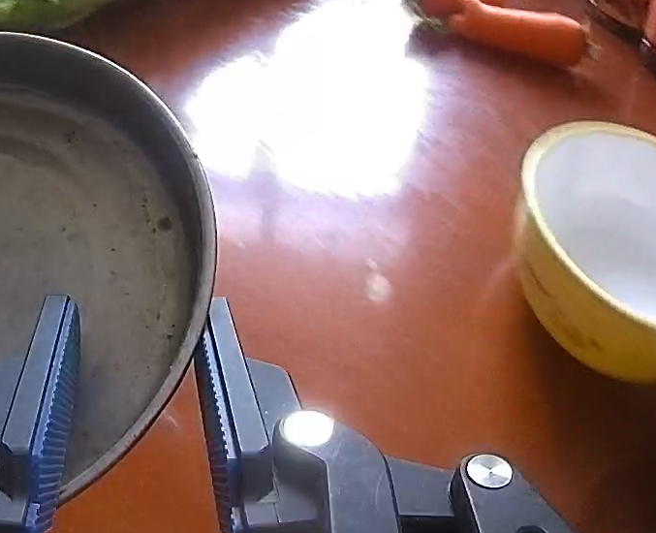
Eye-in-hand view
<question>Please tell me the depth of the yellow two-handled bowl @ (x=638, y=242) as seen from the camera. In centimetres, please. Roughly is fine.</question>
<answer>about 25 cm</answer>
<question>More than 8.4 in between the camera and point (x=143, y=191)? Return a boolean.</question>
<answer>false</answer>
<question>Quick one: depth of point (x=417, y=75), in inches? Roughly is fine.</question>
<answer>about 14 in</answer>
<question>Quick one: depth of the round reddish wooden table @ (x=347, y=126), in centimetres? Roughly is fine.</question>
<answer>about 31 cm</answer>
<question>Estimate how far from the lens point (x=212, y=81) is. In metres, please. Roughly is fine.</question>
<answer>about 0.33 m</answer>
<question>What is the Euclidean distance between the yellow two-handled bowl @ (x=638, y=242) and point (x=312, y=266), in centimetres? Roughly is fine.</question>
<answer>about 15 cm</answer>
